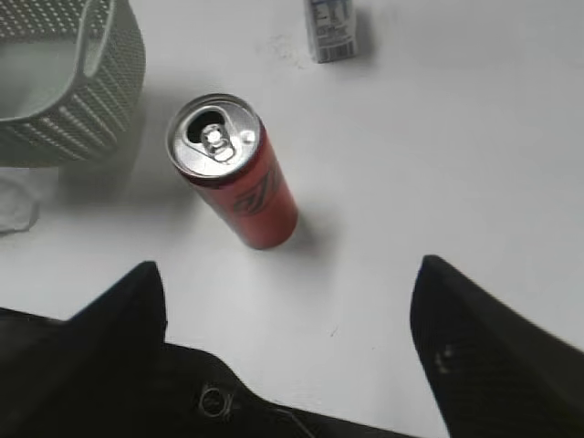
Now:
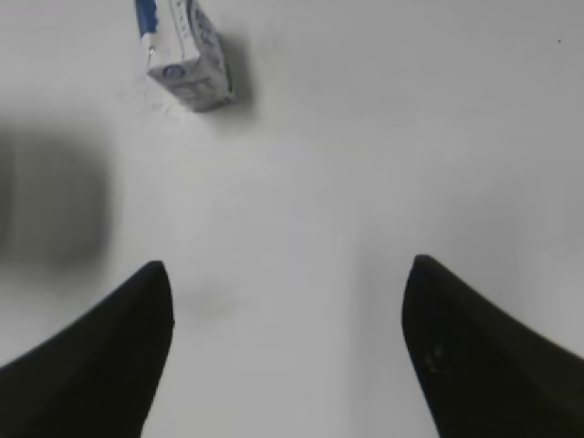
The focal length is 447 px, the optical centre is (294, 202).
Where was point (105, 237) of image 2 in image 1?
hidden
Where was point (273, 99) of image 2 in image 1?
[391, 54]
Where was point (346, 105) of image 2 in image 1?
[462, 59]
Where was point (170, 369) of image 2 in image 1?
[264, 281]
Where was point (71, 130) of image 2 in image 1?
[210, 73]
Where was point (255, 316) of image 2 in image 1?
[359, 237]
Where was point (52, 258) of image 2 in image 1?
[172, 171]
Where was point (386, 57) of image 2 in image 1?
[502, 23]
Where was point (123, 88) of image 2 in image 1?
[259, 44]
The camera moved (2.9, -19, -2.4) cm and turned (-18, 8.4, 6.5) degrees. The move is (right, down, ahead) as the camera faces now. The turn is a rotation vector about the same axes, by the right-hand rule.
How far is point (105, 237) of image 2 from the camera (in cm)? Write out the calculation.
Match in image 1: hidden, so can't triangulate
Depth ≈ 40.0 cm
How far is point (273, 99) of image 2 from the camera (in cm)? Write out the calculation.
Match in image 1: (391, 54)
Lens distortion: small
Without the rotation = (391, 54) rotated by (18, -8.4, -6.5) degrees = (306, -130)
Shift in y = -130 − 99 = -229 px
Pixels from centre = -130 − 202 = -332 px
Depth = (focal length × move down − pixels from centre × move ahead) / shift = (447 × (-19) − (-332) × (-2.4)) / (-229) = (-8493 − 796.8) / (-229) = -9289.8 / (-229) = 40.6 cm
